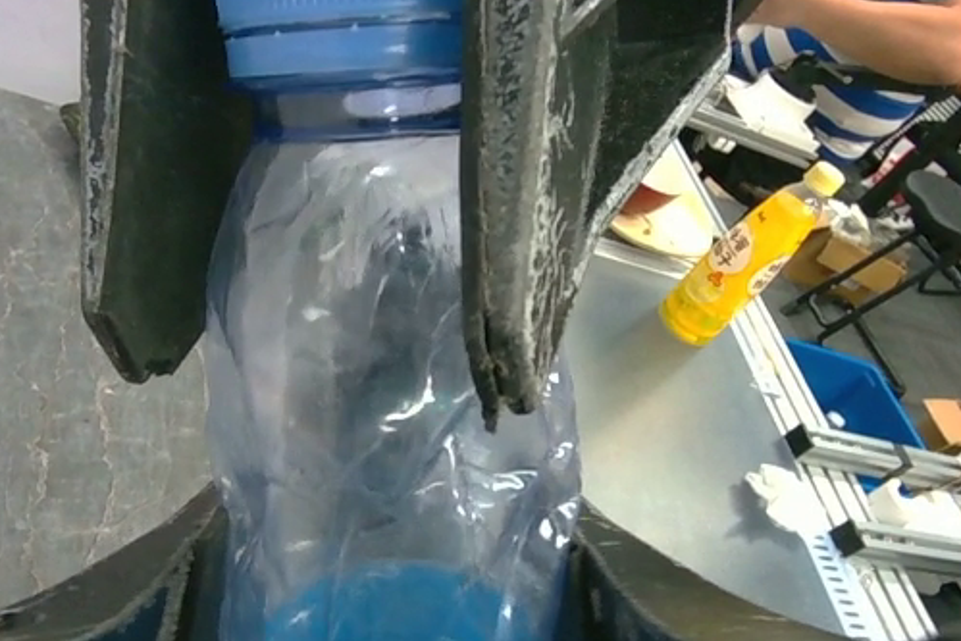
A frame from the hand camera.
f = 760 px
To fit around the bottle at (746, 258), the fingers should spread 61 millimeters.
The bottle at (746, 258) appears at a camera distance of 746 millimeters.
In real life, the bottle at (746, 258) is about 218 millimeters long.
